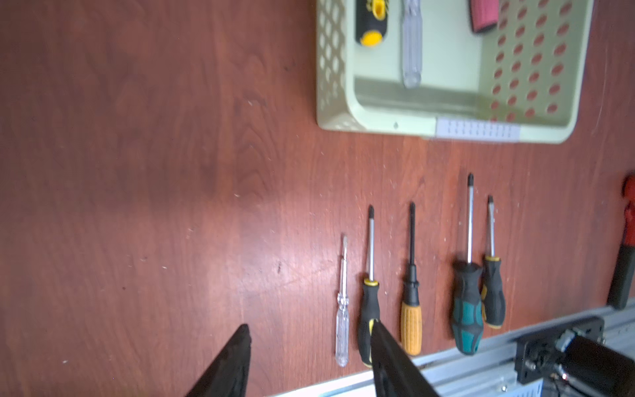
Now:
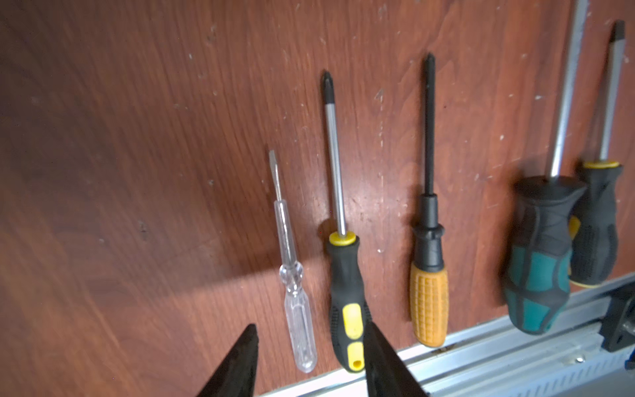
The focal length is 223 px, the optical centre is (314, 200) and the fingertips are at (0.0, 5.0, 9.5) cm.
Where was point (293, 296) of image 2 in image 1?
[342, 312]
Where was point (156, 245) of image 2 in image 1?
[282, 276]
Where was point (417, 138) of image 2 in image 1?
[407, 236]
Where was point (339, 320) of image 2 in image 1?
[366, 328]
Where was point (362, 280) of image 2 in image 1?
[378, 306]
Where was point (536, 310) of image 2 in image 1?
[468, 337]
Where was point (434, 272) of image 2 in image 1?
[414, 306]
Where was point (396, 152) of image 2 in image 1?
[396, 241]
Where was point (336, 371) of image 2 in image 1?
[355, 374]
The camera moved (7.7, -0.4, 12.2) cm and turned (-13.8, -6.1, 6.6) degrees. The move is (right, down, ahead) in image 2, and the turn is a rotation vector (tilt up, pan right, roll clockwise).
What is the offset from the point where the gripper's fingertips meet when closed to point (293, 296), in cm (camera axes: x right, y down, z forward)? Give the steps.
In image 1: (342, 312)
Lens distortion: small
Corrected for the turn = (342, 312) rotated by (13.8, 6.1, -6.6) degrees = (372, 248)
Shift in x = 372 - 293 = 79 px
Pixels from centre = 372 - 314 = 58 px
Depth = (focal length × move right - pixels from centre × move ahead) / shift = (223 × 7.7 - 58 × 12.2) / 79 = (1717.1 - 707.6) / 79 = 1009.5 / 79 = 12.8 cm
Right of the camera ≈ -1.2 cm
Down from the camera ≈ 5.1 cm
Offset = (right, down, depth) - fingertips = (-1.2, 5.1, 12.8) - (0.0, 5.0, 9.5) = (-1.2, 0.1, 3.3) cm
Is that point where the fingertips would close? no
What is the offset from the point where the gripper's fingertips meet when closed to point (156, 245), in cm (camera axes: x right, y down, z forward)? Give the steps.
In image 1: (282, 276)
Lens distortion: small
Corrected for the turn = (282, 276) rotated by (13.8, 6.1, -6.6) degrees = (312, 221)
Shift in x = 312 - 156 = 156 px
Pixels from centre = 312 - 314 = -2 px
Depth = (focal length × move right - pixels from centre × move ahead) / shift = (223 × 7.7 - (-2) × 12.2) / 156 = (1717.1 - (-24.4)) / 156 = 1741.5 / 156 = 11.2 cm
Right of the camera ≈ -7.9 cm
Down from the camera ≈ 2.1 cm
Offset = (right, down, depth) - fingertips = (-7.9, 2.1, 11.2) - (0.0, 5.0, 9.5) = (-7.9, -2.9, 1.7) cm
Is that point where the fingertips would close? no
